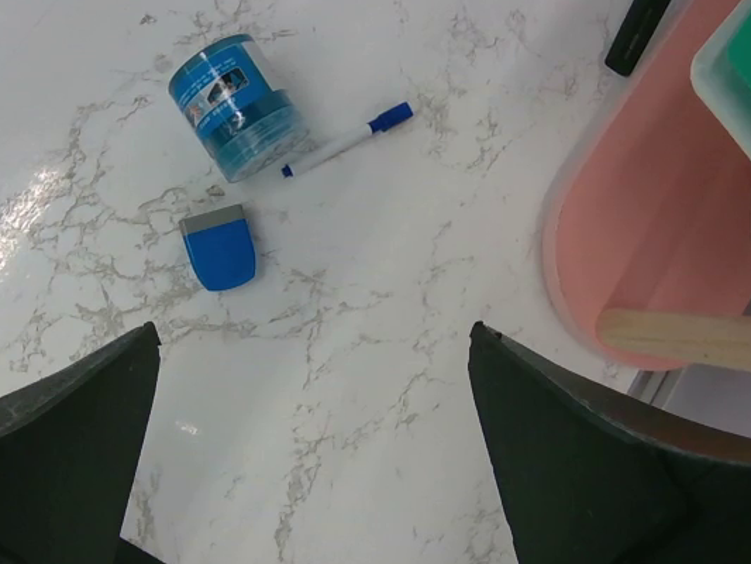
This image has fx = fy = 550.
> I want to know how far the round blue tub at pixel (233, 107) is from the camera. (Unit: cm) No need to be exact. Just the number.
33
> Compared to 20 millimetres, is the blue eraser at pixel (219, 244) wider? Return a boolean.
true
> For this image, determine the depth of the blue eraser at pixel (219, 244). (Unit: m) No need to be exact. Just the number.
0.36
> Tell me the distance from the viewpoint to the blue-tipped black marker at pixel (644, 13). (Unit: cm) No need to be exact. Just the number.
44
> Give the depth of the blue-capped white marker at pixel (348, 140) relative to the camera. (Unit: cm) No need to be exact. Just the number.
40
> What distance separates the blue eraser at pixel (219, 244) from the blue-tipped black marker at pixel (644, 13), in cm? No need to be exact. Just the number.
39
